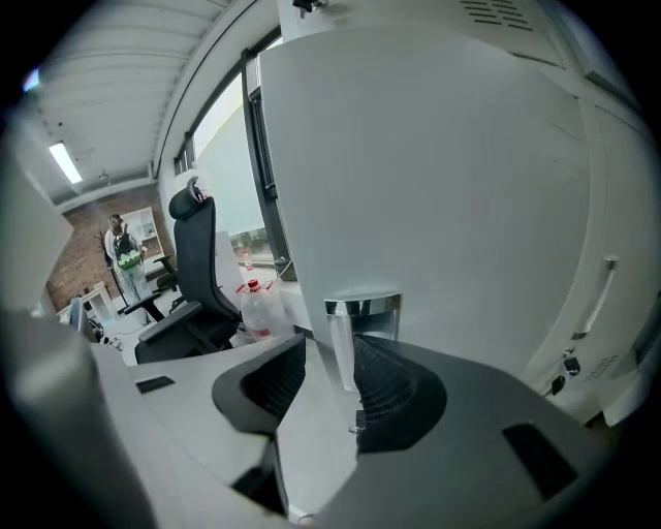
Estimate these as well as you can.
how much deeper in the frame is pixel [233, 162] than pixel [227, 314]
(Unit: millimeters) around 618 mm
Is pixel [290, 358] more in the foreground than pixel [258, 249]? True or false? true
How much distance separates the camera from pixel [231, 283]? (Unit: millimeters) around 1004 mm
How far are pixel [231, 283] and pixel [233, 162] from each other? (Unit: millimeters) around 1207 mm
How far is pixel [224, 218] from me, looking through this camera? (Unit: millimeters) around 1664 mm
